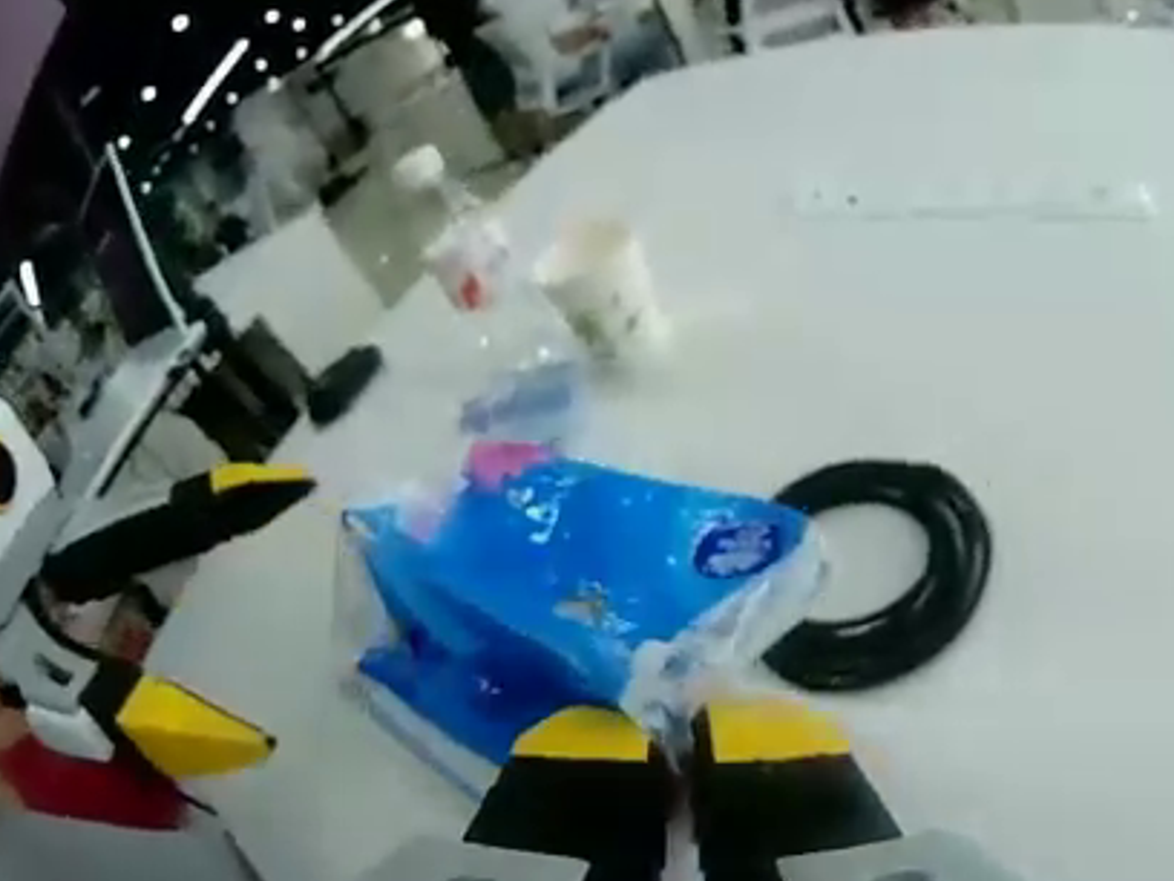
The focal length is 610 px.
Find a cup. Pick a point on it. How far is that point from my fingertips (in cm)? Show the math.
Where the fingertips would meet: pixel (728, 678), depth: about 12.8 cm
Cup: pixel (591, 274), depth: about 33.4 cm
Forward = object depth - fingertip depth = 33.4 - 12.8 = 20.6 cm
Right of the fingertips: about -6.0 cm
Down from the fingertips: about -14.2 cm
Distance = sqrt(forward^2 + right^2 + down^2) = sqrt(20.6^2 + (-6.0)^2 + (-14.2)^2) = 25.7 cm
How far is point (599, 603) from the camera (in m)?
0.119
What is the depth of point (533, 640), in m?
0.116
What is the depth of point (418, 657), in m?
0.148
